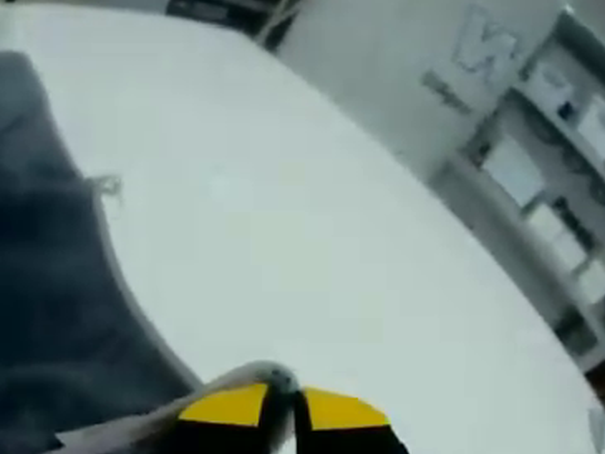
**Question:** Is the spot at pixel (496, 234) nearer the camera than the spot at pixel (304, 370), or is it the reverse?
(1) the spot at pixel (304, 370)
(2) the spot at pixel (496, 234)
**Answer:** 1

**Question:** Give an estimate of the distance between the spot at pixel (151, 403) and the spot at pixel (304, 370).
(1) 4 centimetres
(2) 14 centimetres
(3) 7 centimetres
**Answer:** 2

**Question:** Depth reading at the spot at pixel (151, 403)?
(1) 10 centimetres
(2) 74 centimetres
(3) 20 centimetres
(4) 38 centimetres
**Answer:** 3

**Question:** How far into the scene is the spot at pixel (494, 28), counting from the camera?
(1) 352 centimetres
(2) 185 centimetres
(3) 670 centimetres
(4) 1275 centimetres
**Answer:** 2

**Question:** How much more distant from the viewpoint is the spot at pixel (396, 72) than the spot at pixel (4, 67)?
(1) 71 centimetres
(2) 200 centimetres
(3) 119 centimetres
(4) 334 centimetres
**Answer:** 2

